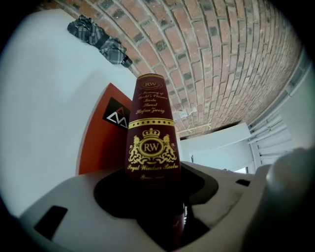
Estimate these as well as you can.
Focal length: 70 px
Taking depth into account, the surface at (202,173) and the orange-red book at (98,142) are 14 centimetres apart.
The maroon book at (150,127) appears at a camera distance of 10 centimetres.
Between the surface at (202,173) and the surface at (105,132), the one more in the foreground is the surface at (202,173).
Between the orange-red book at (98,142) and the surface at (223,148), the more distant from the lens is the surface at (223,148).
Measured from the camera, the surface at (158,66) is 29 centimetres away.
